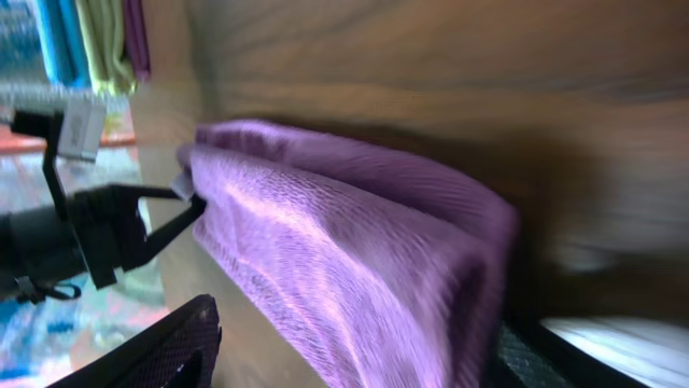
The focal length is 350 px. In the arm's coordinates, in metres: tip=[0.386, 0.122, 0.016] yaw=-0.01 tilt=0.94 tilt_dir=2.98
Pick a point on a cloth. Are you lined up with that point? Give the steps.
Cloth: pixel (357, 236)
Spot straight below the gripper: (373, 305)
Gap right in the picture ≈ -0.003 m
Gap up in the picture ≈ 0.021 m
Picture right, in the arm's axes = (cos(yaw), sin(yaw)) = (cos(-0.01), sin(-0.01)) = (1.000, -0.010)
Picture up, in the arm's axes = (-sin(yaw), cos(yaw)) = (0.010, 1.000)
Move = gap right · picture right + gap up · picture up = -0.003 · (1.000, -0.010) + 0.021 · (0.010, 1.000) = (-0.003, 0.021) m
Goal = tip + move = (0.386, 0.122) + (-0.003, 0.021) = (0.383, 0.143) m
Length of the move = √((-0.003)² + 0.021²) = 0.021 m
Lined up (within 0.02 m)? 0.021 ≥ 0.02, so no
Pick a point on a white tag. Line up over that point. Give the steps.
White tag: pixel (84, 113)
Spot straight below the gripper: (373, 305)
Gap right in the picture ≈ -0.246 m
Gap up in the picture ≈ 0.041 m
Picture right, in the arm's axes = (cos(yaw), sin(yaw)) = (cos(-0.01), sin(-0.01)) = (1.000, -0.010)
Picture up, in the arm's axes = (-sin(yaw), cos(yaw)) = (0.010, 1.000)
Move = gap right · picture right + gap up · picture up = -0.246 · (1.000, -0.010) + 0.041 · (0.010, 1.000) = (-0.246, 0.043) m
Goal = tip + move = (0.386, 0.122) + (-0.246, 0.043) = (0.140, 0.165) m
Length of the move = √((-0.246)² + 0.043²) = 0.250 m
Lined up before the move (within 0.02 m)? 0.250 ≥ 0.02, so no
